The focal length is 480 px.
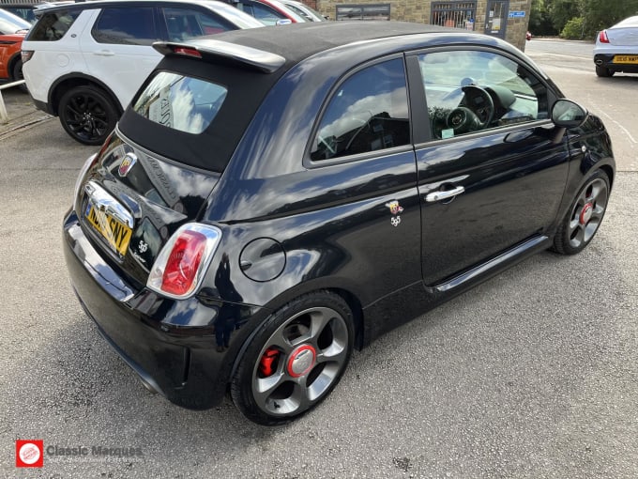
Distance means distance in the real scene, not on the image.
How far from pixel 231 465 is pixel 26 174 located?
488 centimetres

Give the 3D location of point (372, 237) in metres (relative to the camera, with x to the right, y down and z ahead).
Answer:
(0.25, -0.01, 2.20)

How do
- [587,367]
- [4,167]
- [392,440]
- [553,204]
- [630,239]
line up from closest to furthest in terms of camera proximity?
[392,440] < [587,367] < [553,204] < [630,239] < [4,167]

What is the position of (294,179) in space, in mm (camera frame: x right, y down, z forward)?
(-103, -246, 1972)

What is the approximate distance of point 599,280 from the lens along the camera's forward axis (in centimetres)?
337

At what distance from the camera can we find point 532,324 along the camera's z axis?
2.92 meters

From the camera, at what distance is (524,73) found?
2.90 metres

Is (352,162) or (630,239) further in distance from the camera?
(630,239)

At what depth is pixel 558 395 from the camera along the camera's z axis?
2387mm

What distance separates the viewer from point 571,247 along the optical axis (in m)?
3.61

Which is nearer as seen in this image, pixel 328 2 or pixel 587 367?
pixel 587 367

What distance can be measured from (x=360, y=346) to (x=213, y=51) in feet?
5.13

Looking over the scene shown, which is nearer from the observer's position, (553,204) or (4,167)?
(553,204)

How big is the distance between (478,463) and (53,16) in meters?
6.88

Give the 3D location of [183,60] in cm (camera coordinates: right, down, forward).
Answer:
(-69, -91, 242)

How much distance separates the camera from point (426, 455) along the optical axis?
6.81 ft

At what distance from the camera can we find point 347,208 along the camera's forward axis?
2.10 meters

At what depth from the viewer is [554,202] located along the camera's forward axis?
3195mm

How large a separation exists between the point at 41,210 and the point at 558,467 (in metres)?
4.54

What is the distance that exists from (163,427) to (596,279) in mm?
2985

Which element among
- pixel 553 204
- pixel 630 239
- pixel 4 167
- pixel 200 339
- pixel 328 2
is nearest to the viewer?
pixel 200 339

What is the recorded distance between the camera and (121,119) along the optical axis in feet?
8.70

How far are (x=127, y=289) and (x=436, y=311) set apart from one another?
1.93 meters
